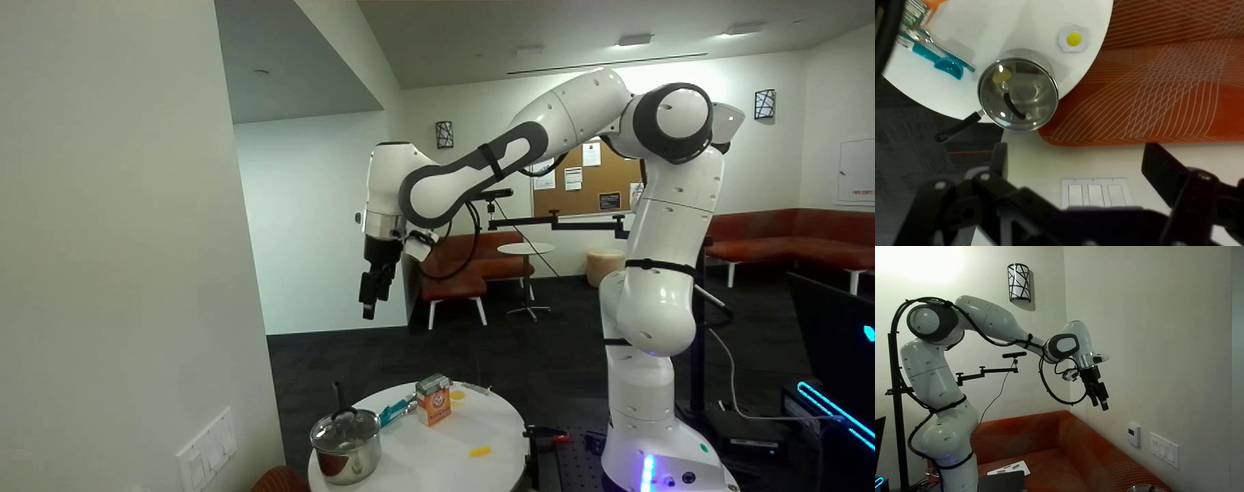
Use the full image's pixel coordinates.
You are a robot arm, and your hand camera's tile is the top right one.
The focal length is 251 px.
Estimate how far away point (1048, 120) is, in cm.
53.9
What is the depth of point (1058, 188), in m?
0.620
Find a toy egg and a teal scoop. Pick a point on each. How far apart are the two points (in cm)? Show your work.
Toy egg: pixel (1074, 39), depth ~ 48.7 cm
Teal scoop: pixel (950, 67), depth ~ 54.3 cm
Difference in the image plane ~ 26.1 cm
Depth difference = 54.3 - 48.7 = 5.6 cm
Distance = sqrt(difference in the image plane**2 + depth difference**2) = sqrt(26.1**2 + 5.6**2) = 26.7 cm
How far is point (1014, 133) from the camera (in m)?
0.840
